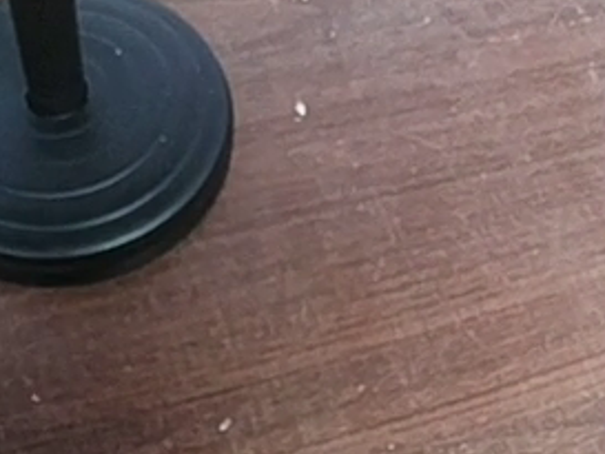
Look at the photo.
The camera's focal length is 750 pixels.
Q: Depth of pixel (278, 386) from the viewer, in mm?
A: 215
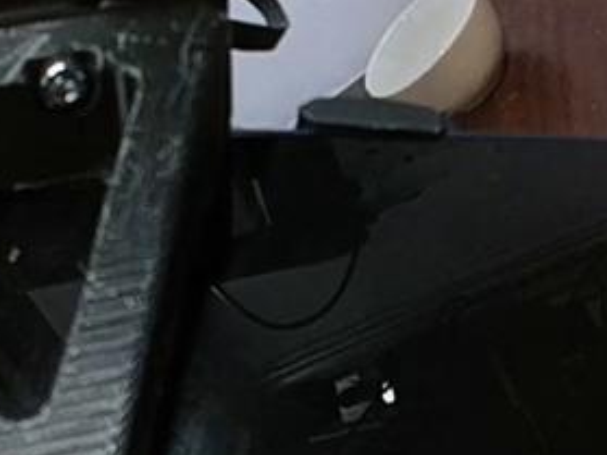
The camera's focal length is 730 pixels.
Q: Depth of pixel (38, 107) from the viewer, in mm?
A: 98
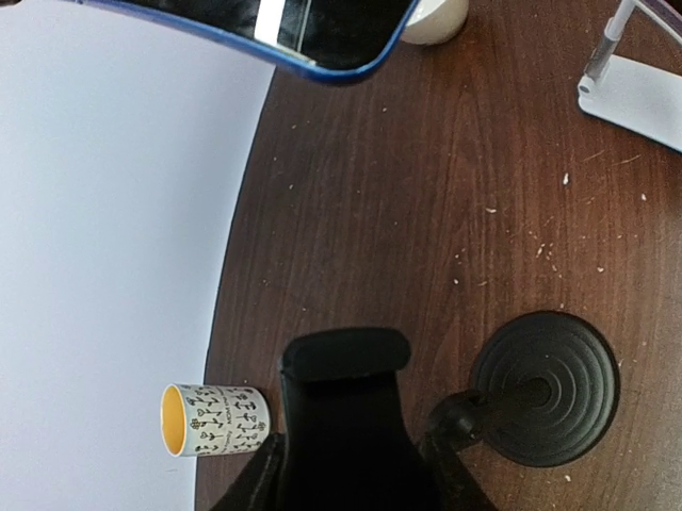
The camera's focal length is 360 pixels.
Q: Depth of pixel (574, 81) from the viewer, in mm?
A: 242
